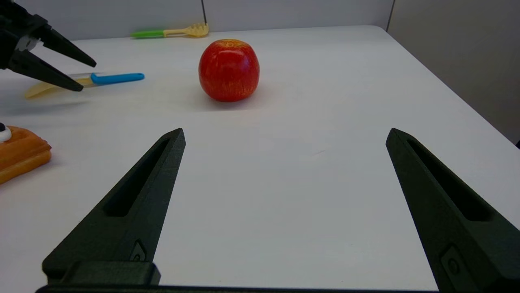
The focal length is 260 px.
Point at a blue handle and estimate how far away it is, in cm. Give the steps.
Location: (107, 79)
Opposite edges: (91, 78), (142, 79)
Size in pixels = sqrt((142 - 91)^2 + (79 - 78)^2) = 51 px
Physical size: about 7.9 cm
Depth = focal length * physical size / size in pixels = 260 * 7.9 / 51 = 40.3 cm
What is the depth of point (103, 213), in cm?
7.9
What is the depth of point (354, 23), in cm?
61.8
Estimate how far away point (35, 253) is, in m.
0.21
